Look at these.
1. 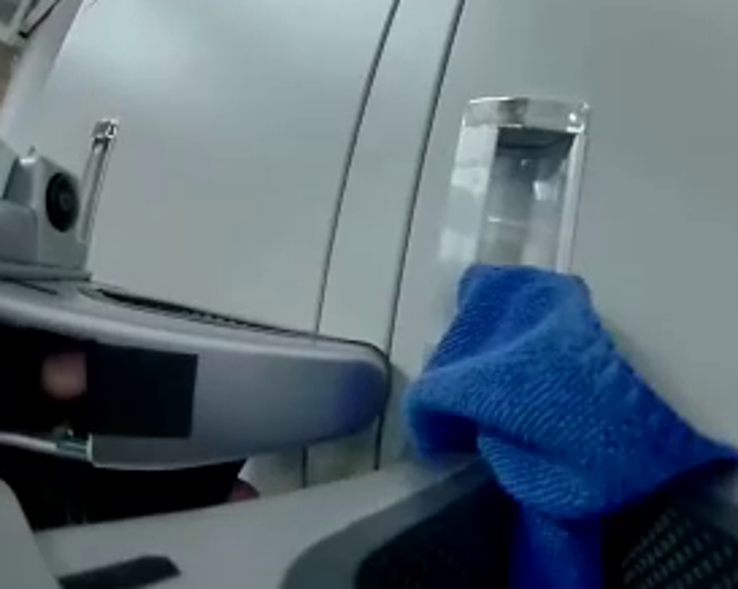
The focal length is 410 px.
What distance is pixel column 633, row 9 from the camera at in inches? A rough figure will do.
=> 4
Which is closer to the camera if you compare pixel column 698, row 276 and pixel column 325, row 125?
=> pixel column 698, row 276
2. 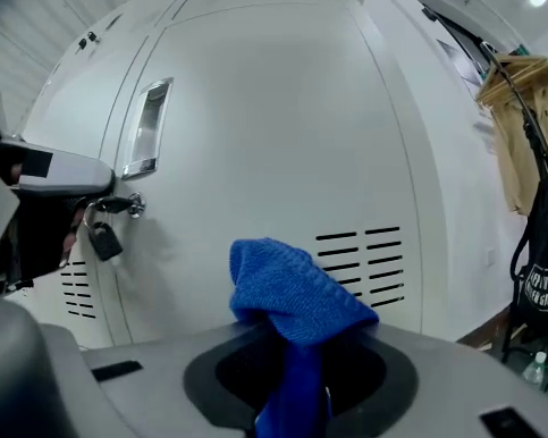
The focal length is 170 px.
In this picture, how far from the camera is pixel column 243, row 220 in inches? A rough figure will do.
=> 5
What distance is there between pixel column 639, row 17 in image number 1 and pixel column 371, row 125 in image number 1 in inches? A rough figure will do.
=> 4
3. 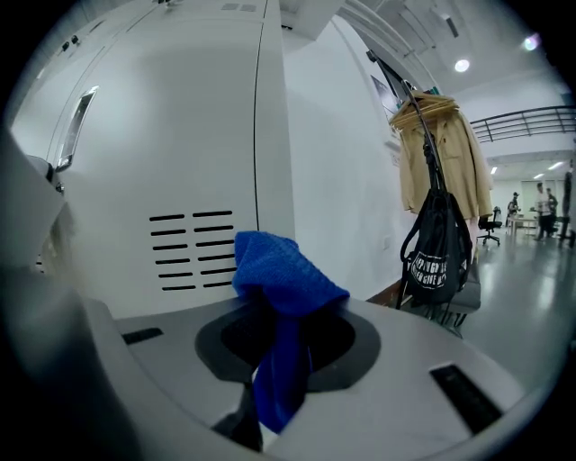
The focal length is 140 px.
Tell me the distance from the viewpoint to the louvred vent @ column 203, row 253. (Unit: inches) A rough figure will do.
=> 4
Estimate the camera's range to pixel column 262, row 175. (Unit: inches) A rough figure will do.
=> 4
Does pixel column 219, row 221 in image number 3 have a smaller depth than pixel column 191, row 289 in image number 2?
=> yep
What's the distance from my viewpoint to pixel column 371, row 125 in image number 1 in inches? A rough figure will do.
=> 6
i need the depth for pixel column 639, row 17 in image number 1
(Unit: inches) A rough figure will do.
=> 4
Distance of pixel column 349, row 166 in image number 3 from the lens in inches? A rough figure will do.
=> 29
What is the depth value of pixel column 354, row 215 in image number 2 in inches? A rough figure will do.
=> 4
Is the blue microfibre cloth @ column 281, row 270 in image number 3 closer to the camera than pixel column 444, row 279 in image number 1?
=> yep
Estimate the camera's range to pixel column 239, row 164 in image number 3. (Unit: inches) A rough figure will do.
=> 4
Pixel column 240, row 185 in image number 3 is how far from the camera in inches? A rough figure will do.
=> 4
